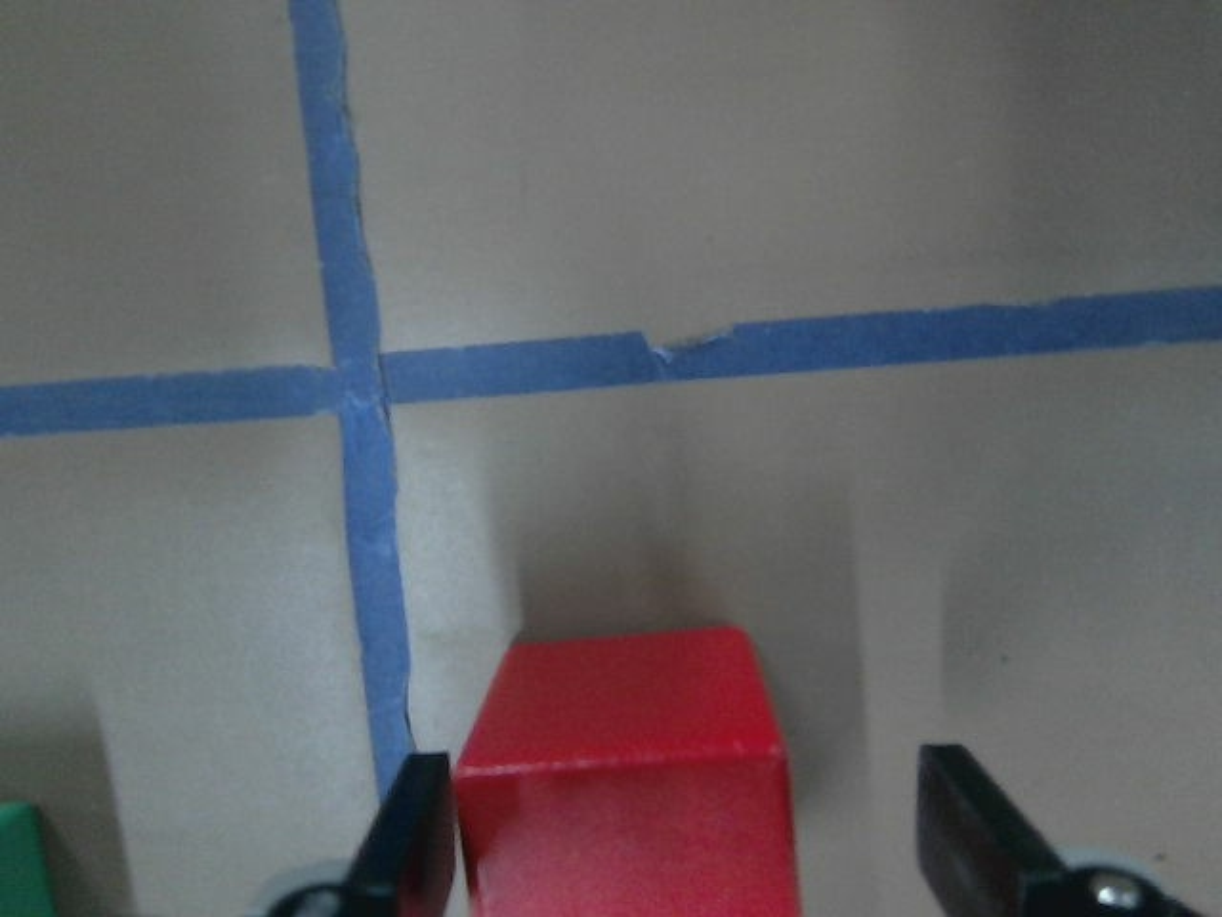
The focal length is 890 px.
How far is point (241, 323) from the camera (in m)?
0.17
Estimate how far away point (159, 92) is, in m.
0.16
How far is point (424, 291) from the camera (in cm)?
16.5
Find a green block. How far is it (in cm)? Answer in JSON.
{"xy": [23, 870], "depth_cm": 18.0}
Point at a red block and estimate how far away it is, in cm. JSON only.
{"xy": [621, 774], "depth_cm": 12.9}
